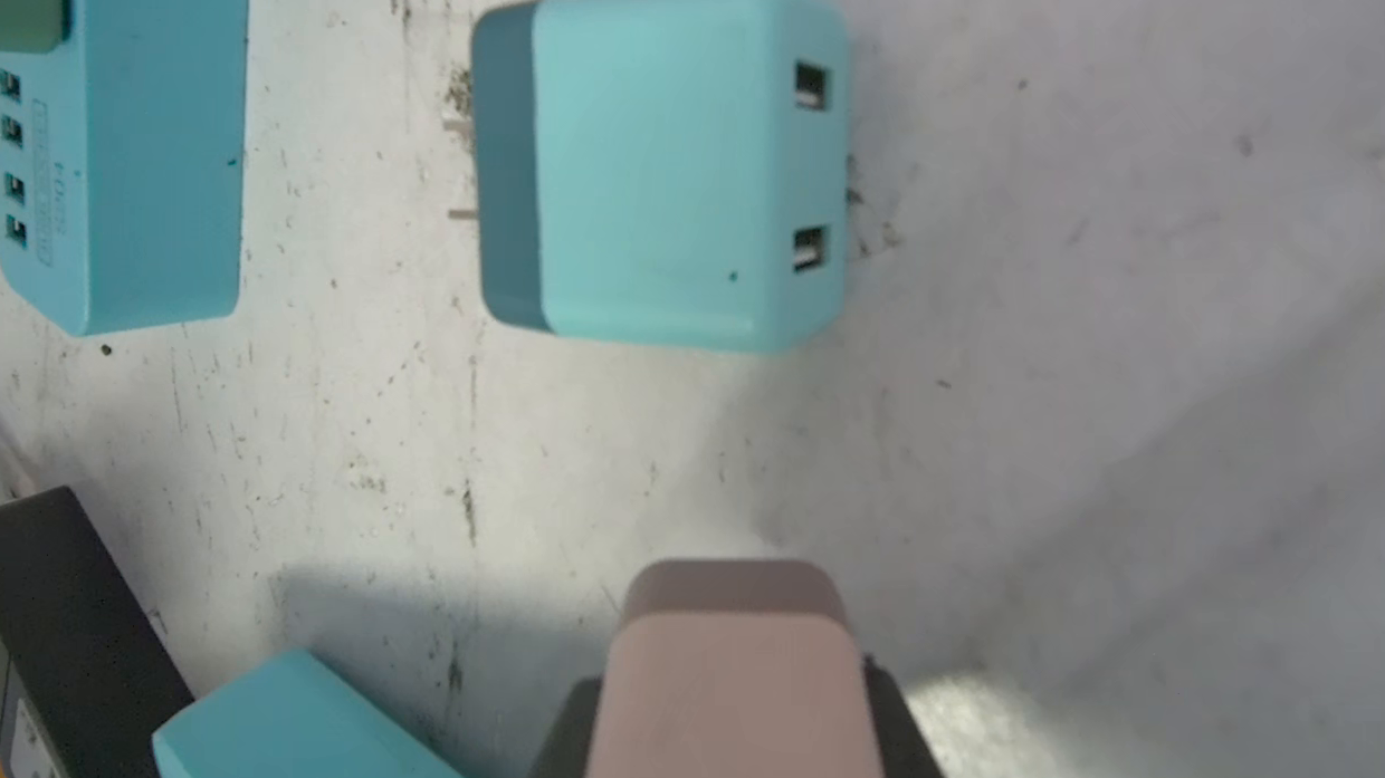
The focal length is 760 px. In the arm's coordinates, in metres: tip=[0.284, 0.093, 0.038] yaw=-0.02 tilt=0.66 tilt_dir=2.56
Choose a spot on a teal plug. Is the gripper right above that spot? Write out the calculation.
Teal plug: at (666, 96)
Going straight down, the gripper lands at: (804, 617)
Error right in the image ≈ -0.004 m
Error up in the image ≈ 0.070 m
Image right, in the arm's axes = (cos(yaw), sin(yaw)) = (cos(-0.02), sin(-0.02)) = (1.000, -0.020)
Image up, in the arm's axes = (-sin(yaw), cos(yaw)) = (0.020, 1.000)
Move = error right * image right + error up * image up = -0.004 * (1.000, -0.020) + 0.070 * (0.020, 1.000) = (-0.003, 0.070) m
Goal = tip + move = (0.284, 0.093) + (-0.003, 0.070) = (0.281, 0.163) m
Distance to move = sqrt((-0.003)^2 + 0.070^2) = 0.070 m
Lined up (within 0.02 m)? 0.070 >= 0.02, so no
